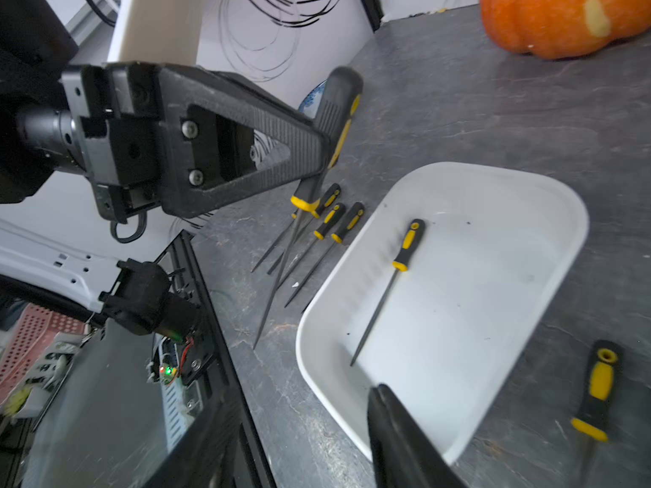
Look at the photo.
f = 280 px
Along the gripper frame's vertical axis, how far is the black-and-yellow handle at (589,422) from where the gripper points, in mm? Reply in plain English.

For the arm to point straight at the black-and-yellow handle at (589,422), its up/down shift in gripper coordinates is 95 mm down.

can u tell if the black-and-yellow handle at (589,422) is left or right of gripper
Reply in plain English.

Relative to my fingers, the black-and-yellow handle at (589,422) is on my right.

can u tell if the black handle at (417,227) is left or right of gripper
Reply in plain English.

Relative to my fingers, the black handle at (417,227) is on my right.

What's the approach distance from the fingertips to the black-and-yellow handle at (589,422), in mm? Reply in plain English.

The forward offset of the black-and-yellow handle at (589,422) from the gripper's fingertips along the tool axis is 54 mm.

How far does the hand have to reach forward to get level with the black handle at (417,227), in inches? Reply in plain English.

In the gripper's forward direction, the gap from the tips to the black handle at (417,227) measures 9.2 in.

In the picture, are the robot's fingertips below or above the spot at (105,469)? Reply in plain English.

In the picture, the robot's fingertips are above the spot at (105,469).

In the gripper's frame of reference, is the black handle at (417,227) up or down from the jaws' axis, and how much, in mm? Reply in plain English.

The gripper's vertical error to the black handle at (417,227), expressed in its own frame, is 49 mm down.

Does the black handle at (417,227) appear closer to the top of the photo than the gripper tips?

Yes.

